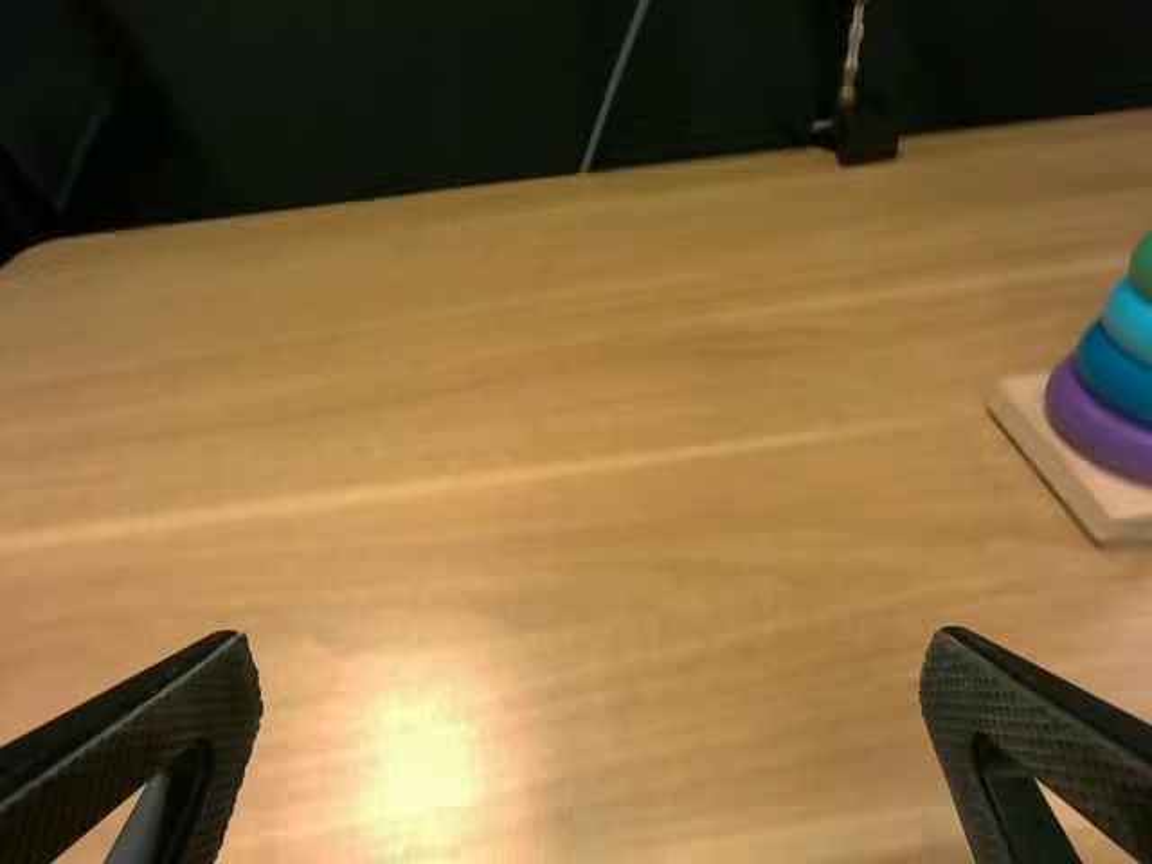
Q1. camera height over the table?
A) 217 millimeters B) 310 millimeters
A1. A

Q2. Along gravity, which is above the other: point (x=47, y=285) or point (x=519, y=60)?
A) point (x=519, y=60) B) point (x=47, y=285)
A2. A

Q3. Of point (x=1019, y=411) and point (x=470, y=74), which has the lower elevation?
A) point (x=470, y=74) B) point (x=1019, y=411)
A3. B

